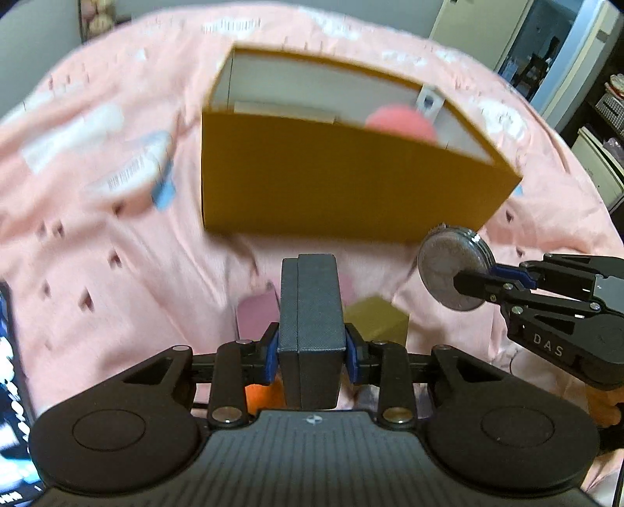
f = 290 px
> Where along the depth axis is pixel (329, 282), counting from the camera? Measure in centimetres.
14.7
> Where along the depth axis is pixel (345, 27), counting from the camera? Measure in centimetres.
77.9
> Report the depth value at pixel (390, 406). Measure in centimetres.
6.3
> Quick one: pixel (272, 135) nearer the lens than pixel (460, 399)?
No
> For this image, determine the depth of pixel (263, 284). Measure in centimetres.
23.6
> Camera-to-pixel (431, 44) range? Measure in centimetres.
97.9
